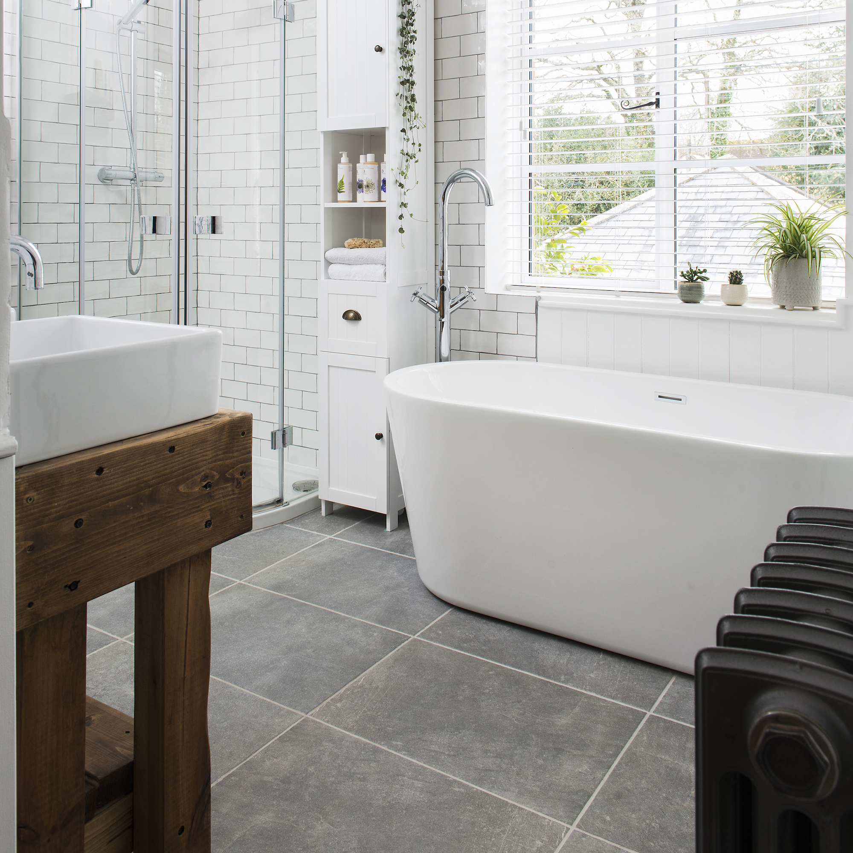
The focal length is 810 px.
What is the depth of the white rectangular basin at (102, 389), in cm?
122.9
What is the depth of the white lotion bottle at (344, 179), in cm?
349.2
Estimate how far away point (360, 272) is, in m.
3.459
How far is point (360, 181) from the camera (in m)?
3.457
